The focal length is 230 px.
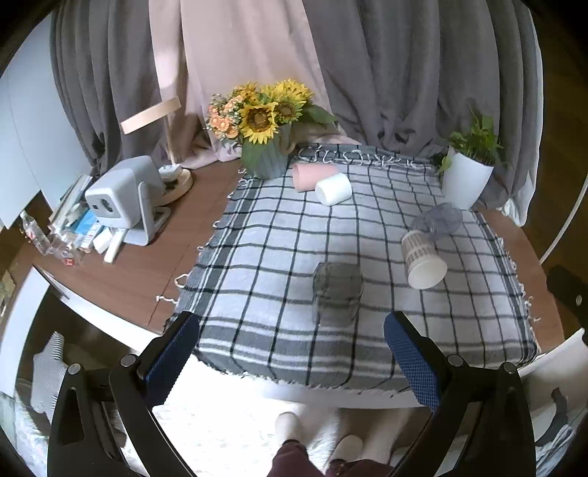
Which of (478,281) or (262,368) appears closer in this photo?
(262,368)

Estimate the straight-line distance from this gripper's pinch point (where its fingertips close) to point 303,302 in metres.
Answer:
0.230

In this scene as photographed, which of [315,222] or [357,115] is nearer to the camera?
[315,222]

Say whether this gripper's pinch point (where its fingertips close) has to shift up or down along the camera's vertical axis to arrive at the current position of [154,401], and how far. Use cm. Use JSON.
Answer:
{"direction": "down", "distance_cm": 2.2}

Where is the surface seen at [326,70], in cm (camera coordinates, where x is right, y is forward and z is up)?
(10.5, 50.7, 52.7)

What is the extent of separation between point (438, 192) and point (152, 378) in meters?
0.708

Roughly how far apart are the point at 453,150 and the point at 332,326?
0.510 metres

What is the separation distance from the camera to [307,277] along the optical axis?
1.262 ft

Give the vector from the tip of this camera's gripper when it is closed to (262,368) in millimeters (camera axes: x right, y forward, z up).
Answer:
(-42, 171, -142)

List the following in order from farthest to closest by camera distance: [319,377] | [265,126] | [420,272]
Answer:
[265,126] > [420,272] > [319,377]

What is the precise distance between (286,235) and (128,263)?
0.389 m

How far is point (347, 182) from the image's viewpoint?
18.88 inches

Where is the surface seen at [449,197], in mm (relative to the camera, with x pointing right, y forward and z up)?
(441, 507, 143)

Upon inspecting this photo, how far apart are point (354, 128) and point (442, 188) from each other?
1.127ft

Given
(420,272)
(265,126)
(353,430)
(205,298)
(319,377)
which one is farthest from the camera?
(353,430)

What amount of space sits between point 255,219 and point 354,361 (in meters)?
0.352

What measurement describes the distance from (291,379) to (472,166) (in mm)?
597

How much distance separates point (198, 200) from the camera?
1.909ft

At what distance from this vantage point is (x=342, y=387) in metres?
0.305

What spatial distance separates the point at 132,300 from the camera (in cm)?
37.2

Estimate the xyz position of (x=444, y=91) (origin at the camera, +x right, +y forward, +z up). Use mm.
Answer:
(450, 422, 464)

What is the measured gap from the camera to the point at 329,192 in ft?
1.567

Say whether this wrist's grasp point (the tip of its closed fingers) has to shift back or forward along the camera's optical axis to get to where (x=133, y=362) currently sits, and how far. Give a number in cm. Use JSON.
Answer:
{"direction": "back", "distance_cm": 6.9}

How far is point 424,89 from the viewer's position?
0.395 meters

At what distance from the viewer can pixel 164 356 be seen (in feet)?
0.232

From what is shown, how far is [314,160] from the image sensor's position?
662 mm

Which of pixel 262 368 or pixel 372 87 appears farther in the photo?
pixel 372 87
